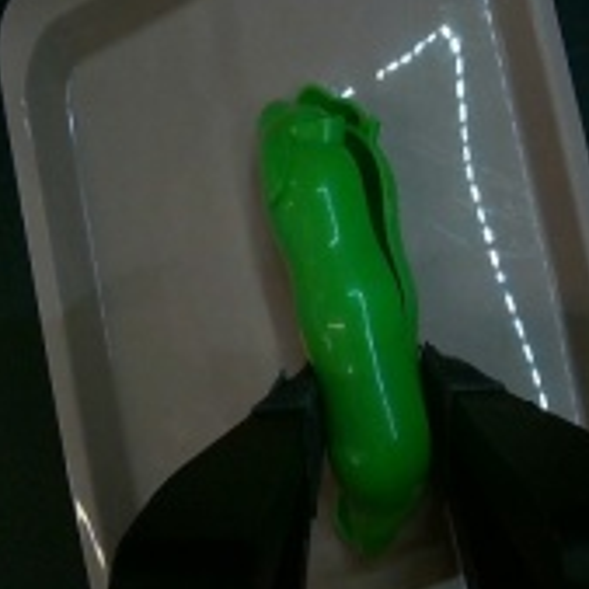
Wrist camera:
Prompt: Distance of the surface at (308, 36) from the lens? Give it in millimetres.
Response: The estimated depth of the surface at (308, 36) from the camera is 159 mm.

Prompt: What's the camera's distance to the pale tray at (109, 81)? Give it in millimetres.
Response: The camera is separated from the pale tray at (109, 81) by 165 mm.

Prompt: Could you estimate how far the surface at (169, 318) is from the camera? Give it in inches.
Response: The surface at (169, 318) appears at a camera distance of 6.2 in.

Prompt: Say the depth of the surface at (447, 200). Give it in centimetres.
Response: The surface at (447, 200) has a depth from the camera of 15.1 cm.

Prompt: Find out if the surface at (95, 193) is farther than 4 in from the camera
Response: yes

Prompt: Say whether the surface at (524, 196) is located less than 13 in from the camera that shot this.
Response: yes

